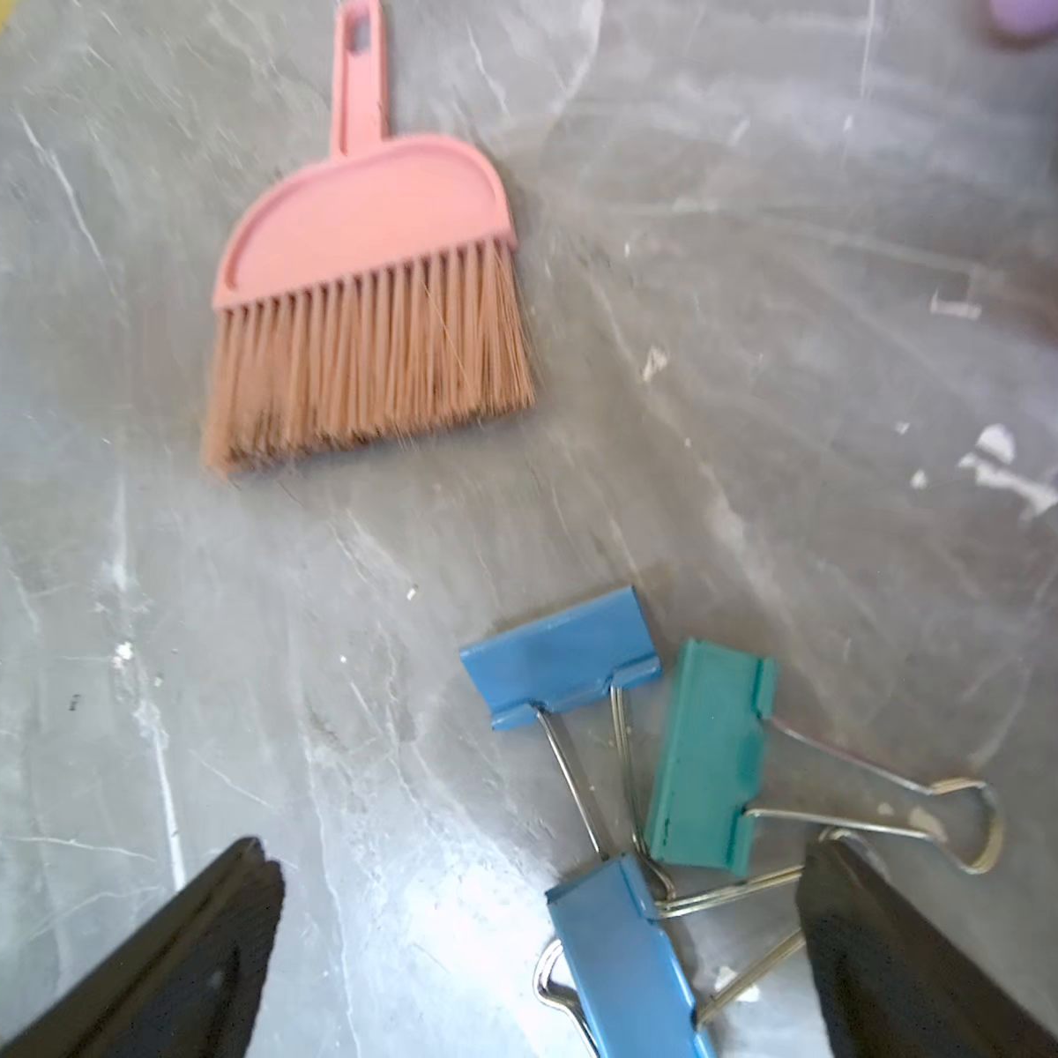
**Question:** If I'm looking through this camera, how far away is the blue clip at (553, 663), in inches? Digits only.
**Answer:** 6.6

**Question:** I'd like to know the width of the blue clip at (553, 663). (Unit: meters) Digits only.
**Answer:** 0.026

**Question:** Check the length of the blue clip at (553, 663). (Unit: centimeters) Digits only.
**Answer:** 5.0

